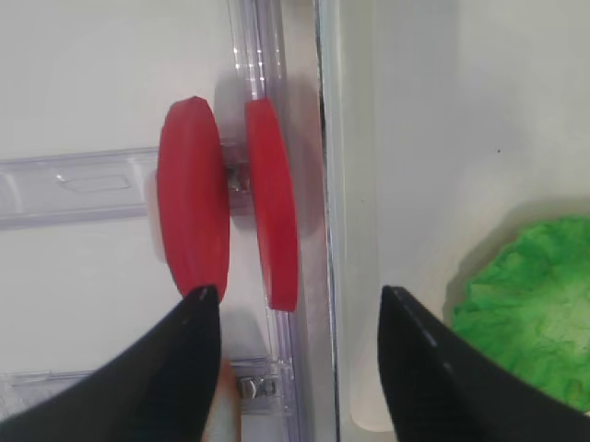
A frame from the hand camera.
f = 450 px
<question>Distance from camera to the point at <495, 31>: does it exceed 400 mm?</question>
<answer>No.</answer>
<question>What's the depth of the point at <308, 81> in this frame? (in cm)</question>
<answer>20.6 cm.</answer>
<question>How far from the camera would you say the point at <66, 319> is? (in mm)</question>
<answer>250 mm.</answer>
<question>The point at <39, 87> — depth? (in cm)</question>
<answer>20.7 cm.</answer>
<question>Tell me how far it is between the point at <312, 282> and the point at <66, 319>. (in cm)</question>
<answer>13.7 cm.</answer>
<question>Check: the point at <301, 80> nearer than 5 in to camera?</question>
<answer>No.</answer>
